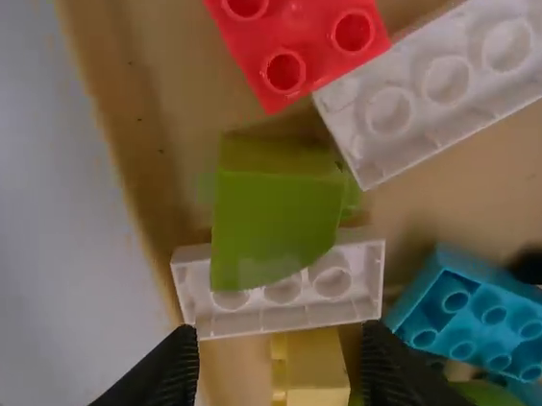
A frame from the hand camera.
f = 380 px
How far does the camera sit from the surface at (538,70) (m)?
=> Its depth is about 0.100 m.
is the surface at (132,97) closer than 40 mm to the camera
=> no
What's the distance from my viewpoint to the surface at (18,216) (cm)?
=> That's 12.2 cm.
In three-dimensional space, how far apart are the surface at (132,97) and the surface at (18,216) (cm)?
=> Looks like 5.8 cm.
